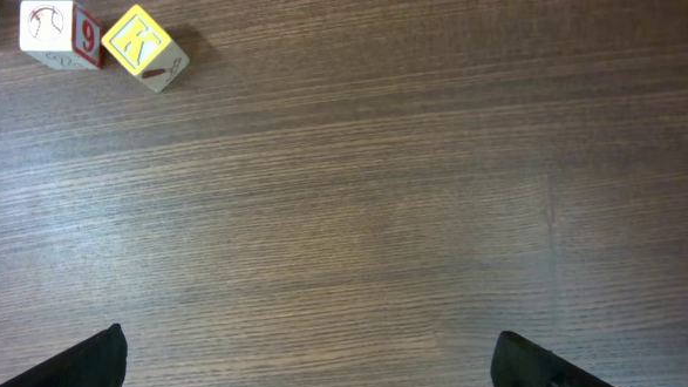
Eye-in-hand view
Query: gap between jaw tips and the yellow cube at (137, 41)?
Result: About 199 millimeters.
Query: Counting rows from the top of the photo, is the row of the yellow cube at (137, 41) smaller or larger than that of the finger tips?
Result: Smaller.
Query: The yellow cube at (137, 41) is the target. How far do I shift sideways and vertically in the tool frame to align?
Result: Left: 97 millimeters and up: 69 millimeters.
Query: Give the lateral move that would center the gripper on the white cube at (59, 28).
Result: Left: 143 millimeters.
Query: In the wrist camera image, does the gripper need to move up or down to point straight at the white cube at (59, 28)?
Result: Up.
